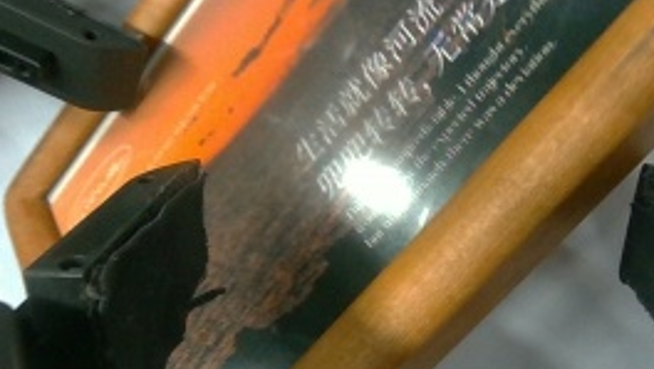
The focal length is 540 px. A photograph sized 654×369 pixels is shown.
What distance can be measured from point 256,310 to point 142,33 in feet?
0.281

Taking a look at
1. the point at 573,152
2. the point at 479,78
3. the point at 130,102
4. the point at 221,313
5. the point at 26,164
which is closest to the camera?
the point at 573,152

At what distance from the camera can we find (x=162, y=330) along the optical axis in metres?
0.079

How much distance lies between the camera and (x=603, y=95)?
8.0 cm

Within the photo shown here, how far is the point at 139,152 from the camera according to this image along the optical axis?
0.490ft

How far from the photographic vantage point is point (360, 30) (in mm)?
118

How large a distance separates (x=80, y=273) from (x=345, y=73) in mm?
73

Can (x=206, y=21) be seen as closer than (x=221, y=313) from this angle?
No

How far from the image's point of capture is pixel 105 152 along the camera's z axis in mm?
157

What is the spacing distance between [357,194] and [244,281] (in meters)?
0.033

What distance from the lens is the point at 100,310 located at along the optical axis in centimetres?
6.4

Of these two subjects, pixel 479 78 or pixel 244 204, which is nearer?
pixel 479 78

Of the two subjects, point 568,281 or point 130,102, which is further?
point 130,102

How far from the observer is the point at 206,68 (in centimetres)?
14.2

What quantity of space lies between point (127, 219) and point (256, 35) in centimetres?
7.4

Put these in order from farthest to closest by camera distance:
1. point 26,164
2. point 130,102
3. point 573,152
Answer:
point 26,164
point 130,102
point 573,152

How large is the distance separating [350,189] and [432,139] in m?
0.020

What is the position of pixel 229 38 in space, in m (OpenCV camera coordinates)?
(-0.025, -0.038, 0.140)

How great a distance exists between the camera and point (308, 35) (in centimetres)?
12.6

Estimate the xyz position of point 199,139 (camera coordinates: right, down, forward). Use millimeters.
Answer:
(-32, -11, 138)

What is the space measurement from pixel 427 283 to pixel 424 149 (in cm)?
2.9

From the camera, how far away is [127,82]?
0.139m

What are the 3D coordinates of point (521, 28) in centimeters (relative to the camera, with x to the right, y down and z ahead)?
(3.7, -2.9, 9.8)
